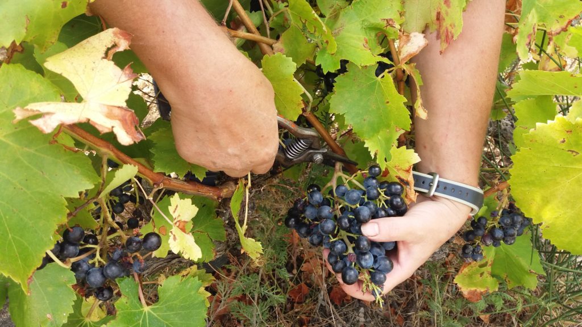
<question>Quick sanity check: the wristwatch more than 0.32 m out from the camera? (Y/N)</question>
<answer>Y</answer>
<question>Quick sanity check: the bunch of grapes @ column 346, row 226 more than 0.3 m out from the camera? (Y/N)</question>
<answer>Y</answer>
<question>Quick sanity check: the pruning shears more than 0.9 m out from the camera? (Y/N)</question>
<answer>N</answer>
